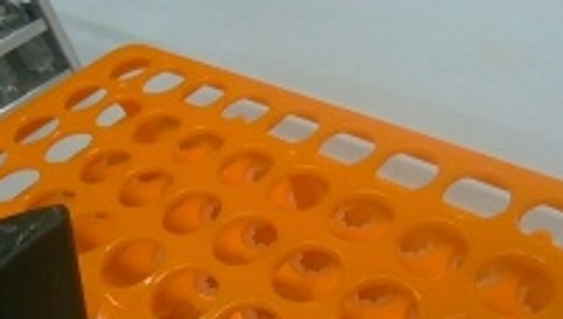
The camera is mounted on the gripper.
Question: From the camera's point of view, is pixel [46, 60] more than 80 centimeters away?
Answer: no

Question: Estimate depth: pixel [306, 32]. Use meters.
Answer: approx. 0.352 meters

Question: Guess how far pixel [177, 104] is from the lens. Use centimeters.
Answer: approx. 22.7 centimeters

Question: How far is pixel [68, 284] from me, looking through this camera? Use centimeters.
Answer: approx. 8.3 centimeters

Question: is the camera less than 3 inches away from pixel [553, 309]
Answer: no

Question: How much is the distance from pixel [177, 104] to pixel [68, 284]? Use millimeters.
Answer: approx. 149 millimeters

